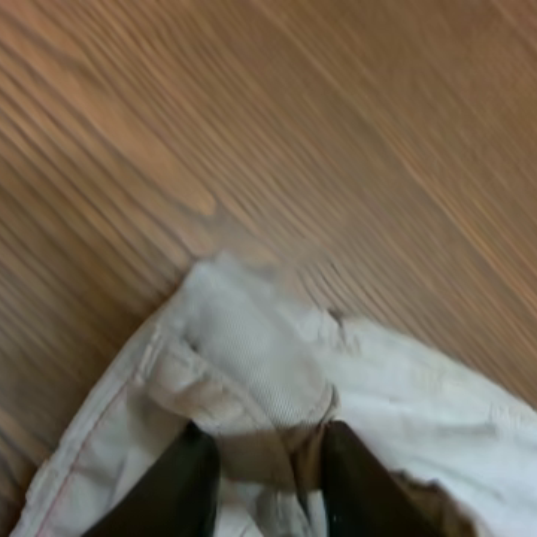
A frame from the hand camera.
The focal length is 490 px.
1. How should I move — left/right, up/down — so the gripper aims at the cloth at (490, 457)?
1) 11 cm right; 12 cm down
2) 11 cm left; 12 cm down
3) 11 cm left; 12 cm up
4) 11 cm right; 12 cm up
1
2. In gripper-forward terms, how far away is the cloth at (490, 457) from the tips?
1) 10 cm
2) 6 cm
1
